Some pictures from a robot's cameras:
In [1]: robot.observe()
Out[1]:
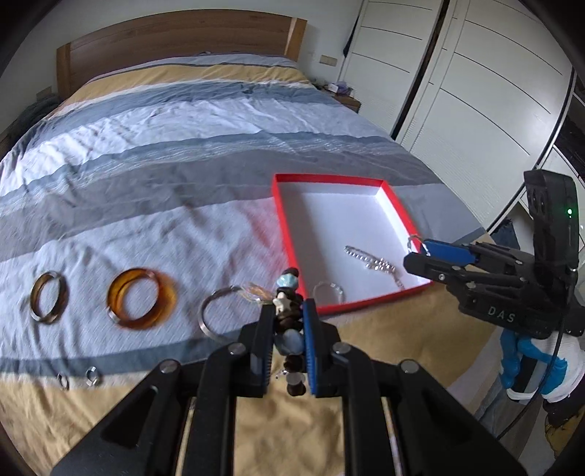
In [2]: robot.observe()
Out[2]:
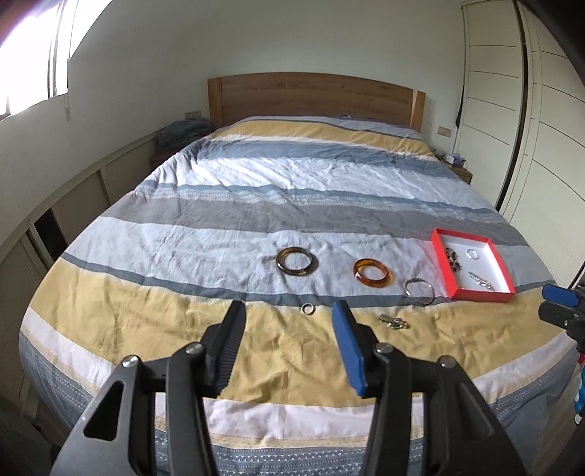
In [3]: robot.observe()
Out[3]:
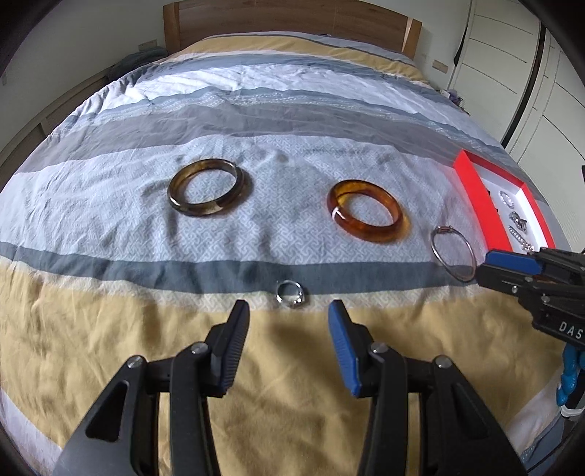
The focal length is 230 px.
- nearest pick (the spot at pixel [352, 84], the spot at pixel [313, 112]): The spot at pixel [313, 112]
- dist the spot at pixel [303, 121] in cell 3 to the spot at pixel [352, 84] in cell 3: 40.1cm
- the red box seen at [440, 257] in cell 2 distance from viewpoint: 44.3cm
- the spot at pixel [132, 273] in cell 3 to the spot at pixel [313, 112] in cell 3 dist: 34.3cm
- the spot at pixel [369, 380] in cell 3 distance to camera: 6.1cm
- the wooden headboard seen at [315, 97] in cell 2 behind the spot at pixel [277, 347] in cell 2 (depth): 120.6cm
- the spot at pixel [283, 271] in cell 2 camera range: 42.5cm
